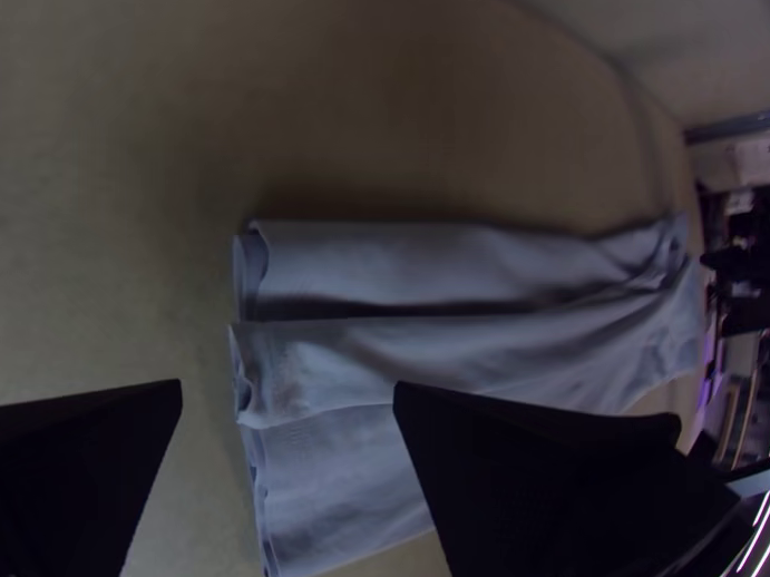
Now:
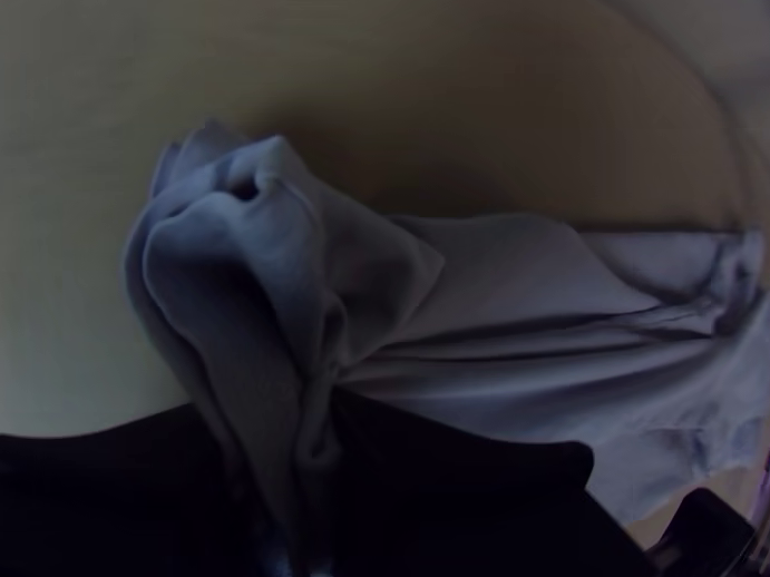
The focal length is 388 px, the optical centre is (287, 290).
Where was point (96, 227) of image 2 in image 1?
[72, 287]
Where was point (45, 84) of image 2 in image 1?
out of view
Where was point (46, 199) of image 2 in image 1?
[19, 268]
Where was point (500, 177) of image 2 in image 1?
[397, 189]
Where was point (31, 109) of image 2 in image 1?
out of view
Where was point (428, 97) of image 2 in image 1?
[331, 128]
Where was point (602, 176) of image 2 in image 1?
[490, 167]
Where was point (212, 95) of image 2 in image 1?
[148, 153]
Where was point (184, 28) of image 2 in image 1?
[112, 85]
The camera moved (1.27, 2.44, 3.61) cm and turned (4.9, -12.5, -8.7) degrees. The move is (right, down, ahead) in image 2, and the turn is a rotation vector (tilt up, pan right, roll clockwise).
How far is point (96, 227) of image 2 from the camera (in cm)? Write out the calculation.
Match in image 1: (72, 287)
Lens distortion: too large to triangulate
Depth: about 13.1 cm
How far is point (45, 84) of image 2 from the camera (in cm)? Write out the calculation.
Match in image 1: out of view, so can't triangulate
Depth: about 13.5 cm
